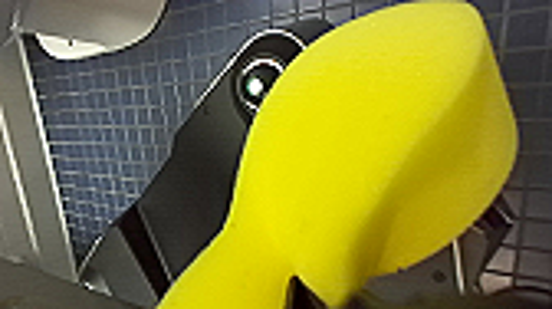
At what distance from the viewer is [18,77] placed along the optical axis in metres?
0.95

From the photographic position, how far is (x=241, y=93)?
1.007 feet

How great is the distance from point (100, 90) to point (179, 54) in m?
0.32

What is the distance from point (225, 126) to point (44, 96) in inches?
37.67

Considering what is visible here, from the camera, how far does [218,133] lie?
347 mm

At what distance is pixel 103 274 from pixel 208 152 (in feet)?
1.16

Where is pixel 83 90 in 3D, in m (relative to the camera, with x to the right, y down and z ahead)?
(-0.563, -0.204, 0.872)

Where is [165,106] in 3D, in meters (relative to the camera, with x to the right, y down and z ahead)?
(-0.265, -0.130, 0.742)

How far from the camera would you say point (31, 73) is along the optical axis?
38.03 inches

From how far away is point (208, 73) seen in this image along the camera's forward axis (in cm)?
65.8

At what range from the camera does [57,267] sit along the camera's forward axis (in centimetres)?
108.8

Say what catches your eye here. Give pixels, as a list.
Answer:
- sponge (379, 149)

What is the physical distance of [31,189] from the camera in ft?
3.29

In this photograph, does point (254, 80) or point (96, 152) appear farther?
point (96, 152)

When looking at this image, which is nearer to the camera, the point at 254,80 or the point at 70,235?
the point at 254,80

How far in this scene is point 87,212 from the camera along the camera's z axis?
101.1cm

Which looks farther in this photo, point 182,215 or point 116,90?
point 116,90

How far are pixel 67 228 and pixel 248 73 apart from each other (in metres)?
1.15
